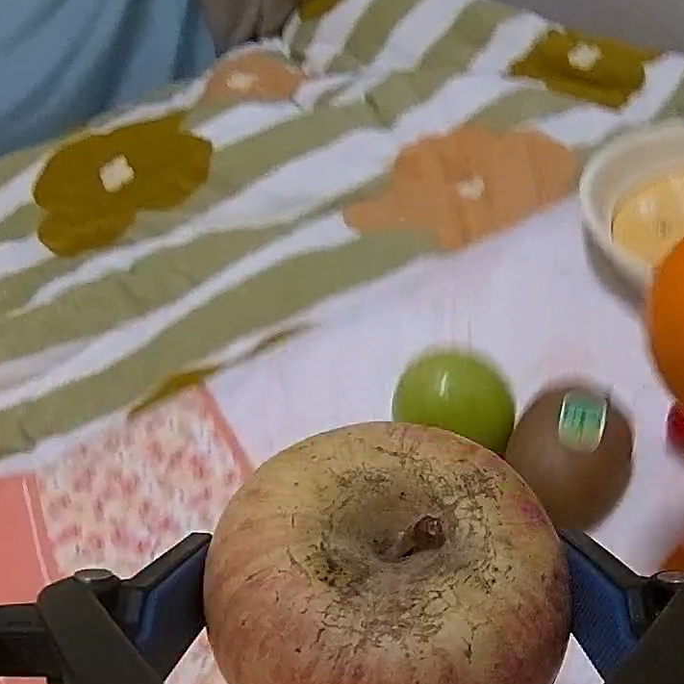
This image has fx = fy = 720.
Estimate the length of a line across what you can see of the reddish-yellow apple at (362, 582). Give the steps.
True size ~ 6.3 cm
Edge pixels: (204, 582), (568, 582)
Size in the image = 568 - 204 = 364 px
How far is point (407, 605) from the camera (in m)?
0.109
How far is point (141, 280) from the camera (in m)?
0.759
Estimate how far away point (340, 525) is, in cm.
12.1
